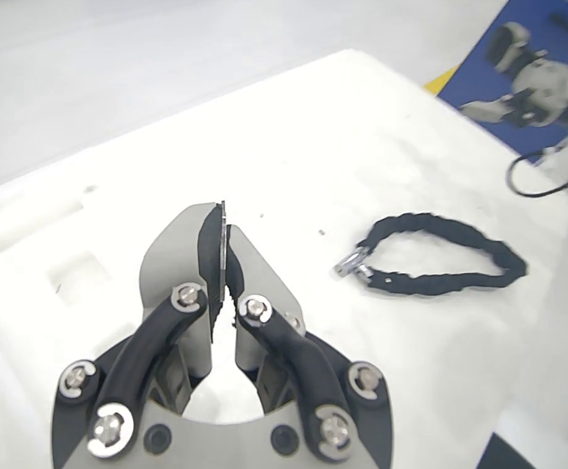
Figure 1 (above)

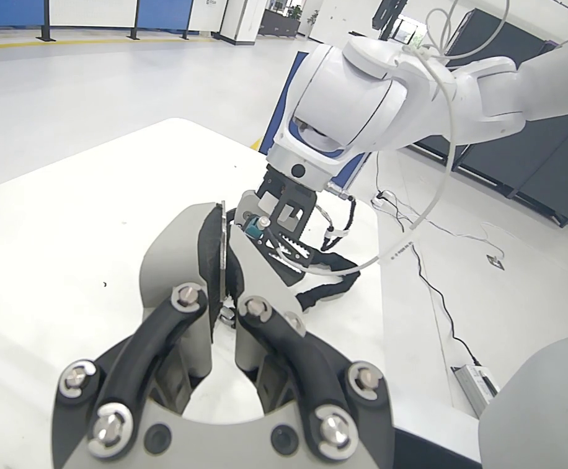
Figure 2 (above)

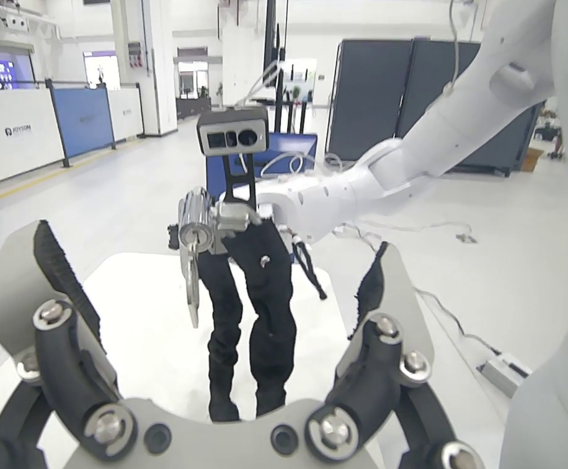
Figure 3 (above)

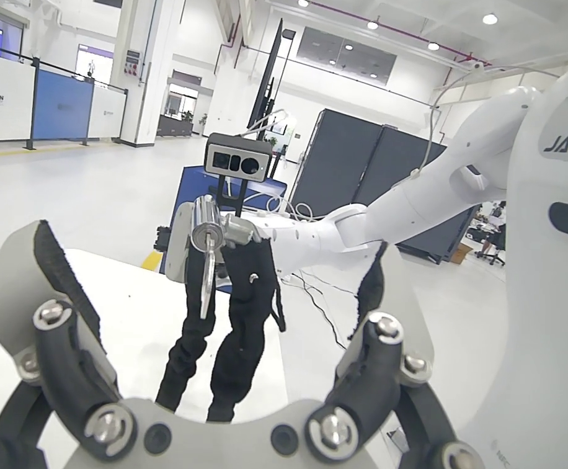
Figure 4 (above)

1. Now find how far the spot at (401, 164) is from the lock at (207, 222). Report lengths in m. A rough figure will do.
~4.14 m
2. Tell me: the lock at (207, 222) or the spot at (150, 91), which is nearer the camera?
the lock at (207, 222)
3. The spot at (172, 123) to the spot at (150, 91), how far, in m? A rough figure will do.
~1.64 m
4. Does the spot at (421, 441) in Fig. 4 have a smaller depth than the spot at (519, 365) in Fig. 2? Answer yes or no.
yes
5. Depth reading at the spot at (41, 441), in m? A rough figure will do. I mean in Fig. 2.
~0.19 m
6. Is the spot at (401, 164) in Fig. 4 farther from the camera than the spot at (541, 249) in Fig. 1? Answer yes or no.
yes
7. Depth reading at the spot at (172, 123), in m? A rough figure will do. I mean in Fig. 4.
~6.40 m
